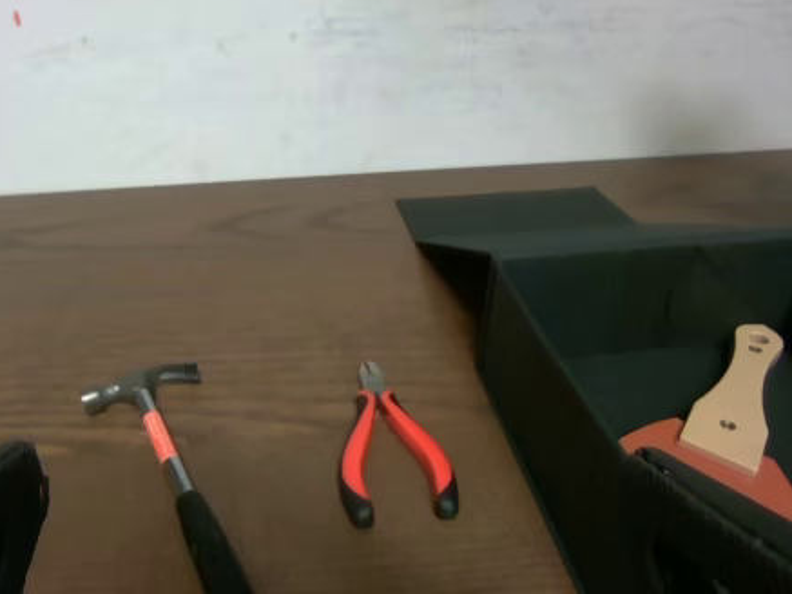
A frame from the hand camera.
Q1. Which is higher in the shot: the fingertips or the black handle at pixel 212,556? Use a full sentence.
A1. In the shot, the fingertips appear higher than the black handle at pixel 212,556.

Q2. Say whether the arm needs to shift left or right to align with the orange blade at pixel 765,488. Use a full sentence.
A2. Compared with the jaws, the orange blade at pixel 765,488 is off to the right.

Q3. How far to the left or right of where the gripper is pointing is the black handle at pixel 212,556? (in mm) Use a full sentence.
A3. The left/right displacement of the black handle at pixel 212,556 relative to the tool tip is 51 mm left.

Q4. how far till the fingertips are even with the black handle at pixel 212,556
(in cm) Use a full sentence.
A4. The along-axis distance from the fingertips to the black handle at pixel 212,556 works out to 10.1 cm.

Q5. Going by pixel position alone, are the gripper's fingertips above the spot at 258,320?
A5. No.

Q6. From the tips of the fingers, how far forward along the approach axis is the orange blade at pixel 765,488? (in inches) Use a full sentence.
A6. The approach-axis offset between the TCP and the orange blade at pixel 765,488 is 4.8 in.

